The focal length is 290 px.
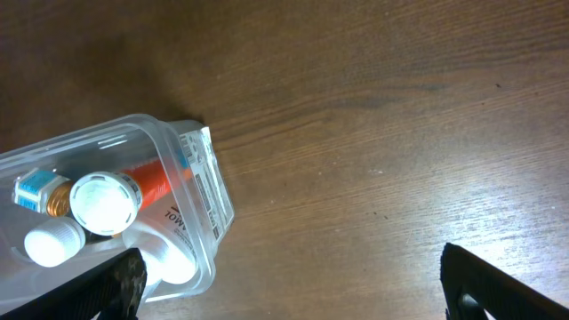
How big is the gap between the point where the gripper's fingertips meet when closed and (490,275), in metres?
0.057

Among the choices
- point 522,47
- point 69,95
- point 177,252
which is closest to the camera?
point 177,252

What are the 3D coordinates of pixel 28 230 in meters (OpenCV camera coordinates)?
(-0.300, 0.085, 0.338)

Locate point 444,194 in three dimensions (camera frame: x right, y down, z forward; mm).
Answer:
(150, 33, 265)

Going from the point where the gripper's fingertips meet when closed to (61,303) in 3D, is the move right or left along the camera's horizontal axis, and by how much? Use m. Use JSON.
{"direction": "left", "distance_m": 0.047}

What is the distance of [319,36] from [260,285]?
0.848 feet

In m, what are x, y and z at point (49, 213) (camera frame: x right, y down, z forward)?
(-0.221, 0.052, 0.272)

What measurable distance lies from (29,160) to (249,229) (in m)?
0.188

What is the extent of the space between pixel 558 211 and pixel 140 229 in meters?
0.351

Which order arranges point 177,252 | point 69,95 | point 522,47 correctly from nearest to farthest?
point 177,252 < point 522,47 < point 69,95

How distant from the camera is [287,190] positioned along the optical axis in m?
0.284

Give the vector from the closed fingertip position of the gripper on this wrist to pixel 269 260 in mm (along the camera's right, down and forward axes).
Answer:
(-13, 72, 209)

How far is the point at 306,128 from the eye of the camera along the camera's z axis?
0.269m

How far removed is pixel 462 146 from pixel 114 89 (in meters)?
0.334

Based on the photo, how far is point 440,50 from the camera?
24.0 centimetres

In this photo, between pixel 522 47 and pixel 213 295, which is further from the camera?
pixel 213 295

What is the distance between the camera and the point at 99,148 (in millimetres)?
302

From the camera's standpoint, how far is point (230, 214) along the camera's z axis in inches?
11.16

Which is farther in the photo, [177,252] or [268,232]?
[268,232]

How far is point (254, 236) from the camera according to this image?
0.985ft

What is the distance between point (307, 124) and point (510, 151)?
180mm

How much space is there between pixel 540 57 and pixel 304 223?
0.245m

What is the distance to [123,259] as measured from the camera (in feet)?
0.265

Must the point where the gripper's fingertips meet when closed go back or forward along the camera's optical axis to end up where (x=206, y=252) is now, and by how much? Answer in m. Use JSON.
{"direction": "forward", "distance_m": 0.105}

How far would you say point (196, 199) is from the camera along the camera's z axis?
20.4 centimetres

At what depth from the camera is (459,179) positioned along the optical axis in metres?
0.261
